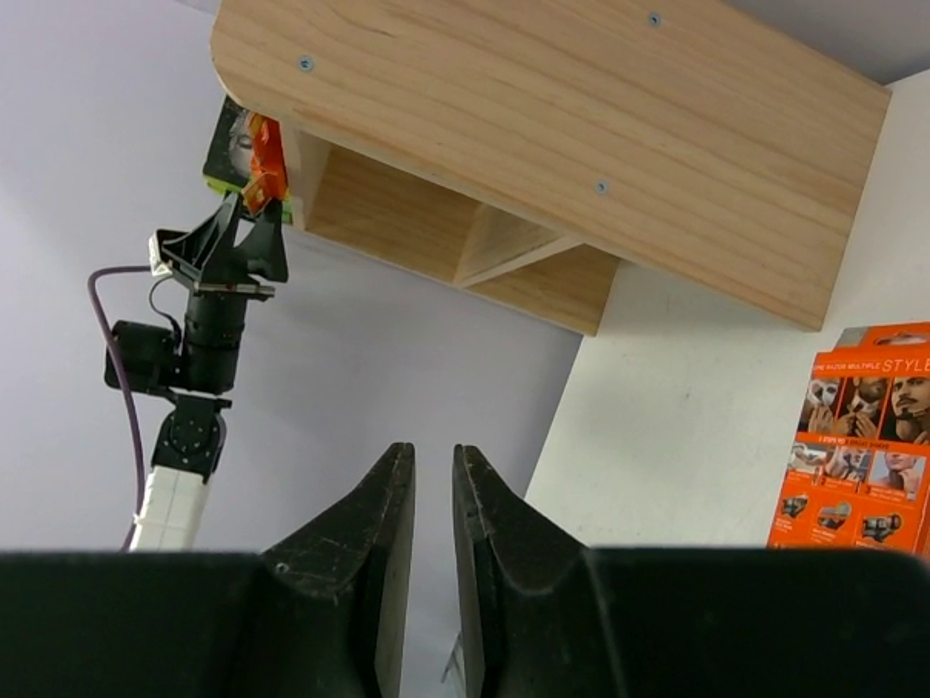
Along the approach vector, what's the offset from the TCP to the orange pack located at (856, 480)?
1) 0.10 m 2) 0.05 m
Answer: 1
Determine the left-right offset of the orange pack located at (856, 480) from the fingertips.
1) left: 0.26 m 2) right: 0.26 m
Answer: 2
